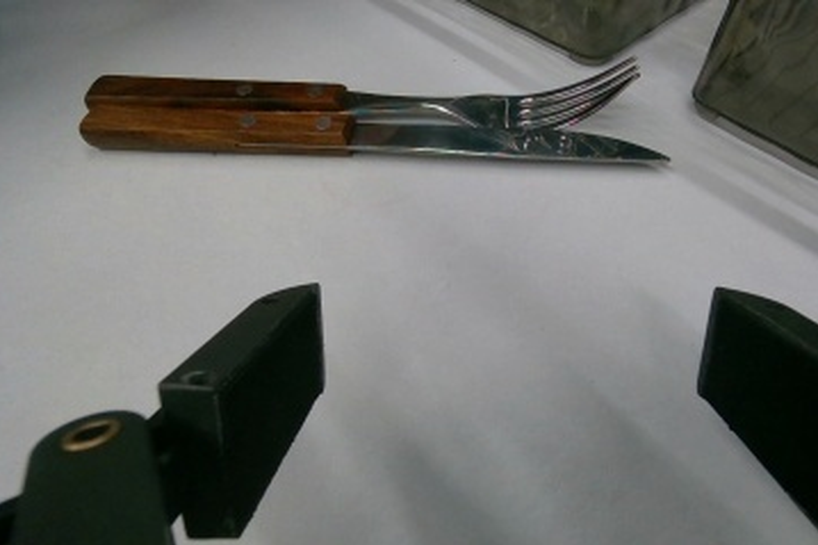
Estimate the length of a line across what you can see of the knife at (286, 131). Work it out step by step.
Real span: about 19.0 cm
Edges: (80, 126), (627, 141)
Apparent span = sqrt((627 - 80)^2 + (141 - 126)^2) = 547 px
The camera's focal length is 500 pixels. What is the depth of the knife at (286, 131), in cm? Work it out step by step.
Distance from the camera = focal length * real span / apparent span = 500 * 19.0 / 547 = 17.4 cm
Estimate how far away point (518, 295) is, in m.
0.138
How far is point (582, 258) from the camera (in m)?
0.145
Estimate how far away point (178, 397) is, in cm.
5.8
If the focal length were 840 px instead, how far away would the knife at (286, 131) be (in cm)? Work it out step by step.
Distance from the camera = focal length * real span / apparent span = 840 * 19.0 / 547 = 29.2 cm
